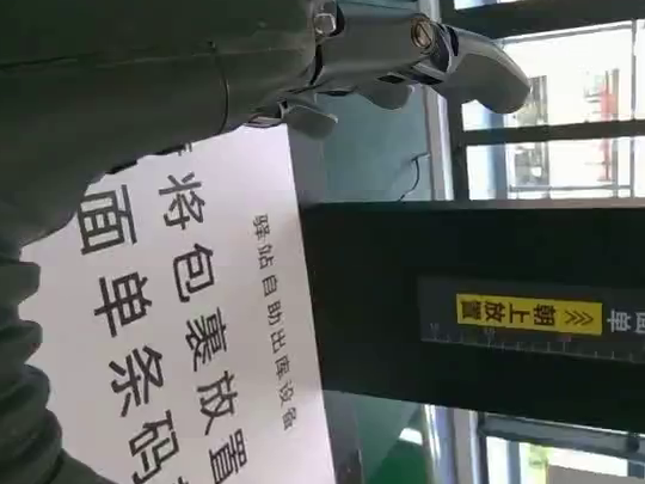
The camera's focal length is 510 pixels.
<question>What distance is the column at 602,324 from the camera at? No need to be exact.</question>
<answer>249 mm.</answer>
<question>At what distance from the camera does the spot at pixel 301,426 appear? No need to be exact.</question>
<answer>346 mm.</answer>
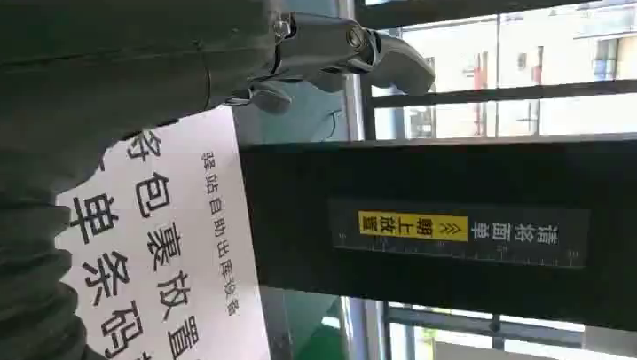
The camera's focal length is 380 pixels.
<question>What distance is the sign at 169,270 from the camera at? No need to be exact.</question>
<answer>255 mm.</answer>
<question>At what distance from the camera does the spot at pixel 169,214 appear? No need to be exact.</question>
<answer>255 mm.</answer>
